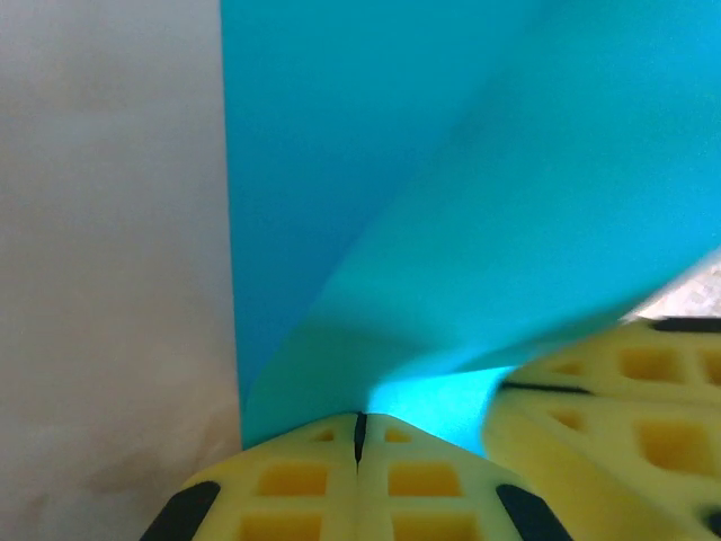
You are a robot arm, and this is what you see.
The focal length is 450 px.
The distance from the camera to pixel 496,295 is 8 cm.
Looking through the camera, pixel 361,320 is about 7 cm away.
The segment joining pixel 154,427 and pixel 631,165 has a length of 9 cm.
The segment joining pixel 496,295 and pixel 546,449 has a length of 3 cm.
Pixel 539,204 has a depth from the camera of 7 cm.
Between pixel 631,165 and pixel 154,427, the more distant from the lens is pixel 631,165.
The Euclidean distance from pixel 361,320 to pixel 539,204 measures 4 cm.
